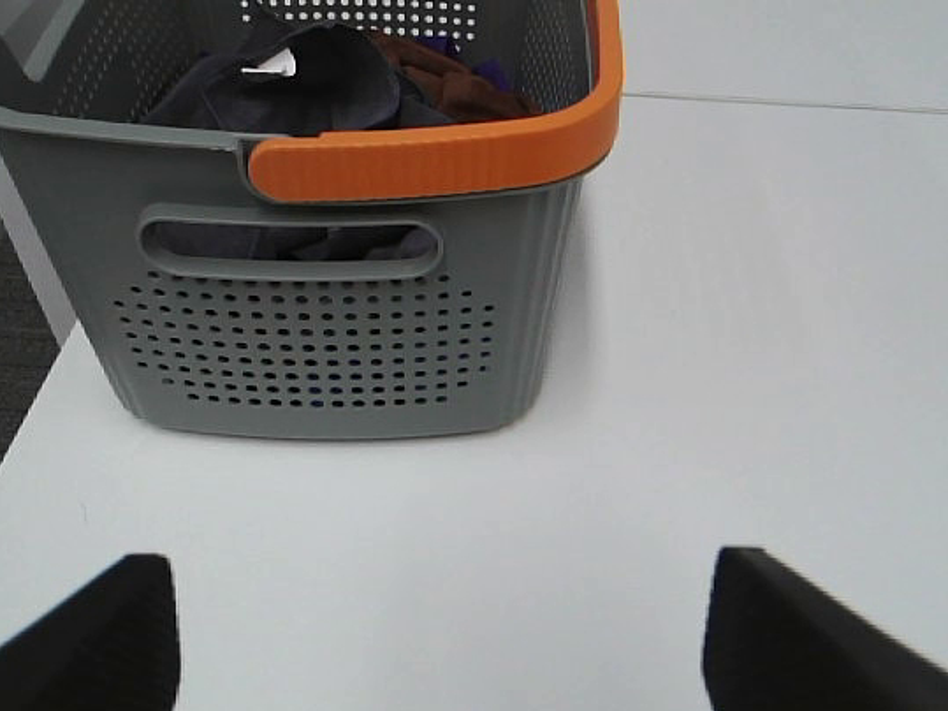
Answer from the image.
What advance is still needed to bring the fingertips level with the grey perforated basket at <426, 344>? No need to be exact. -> ~0.28 meters
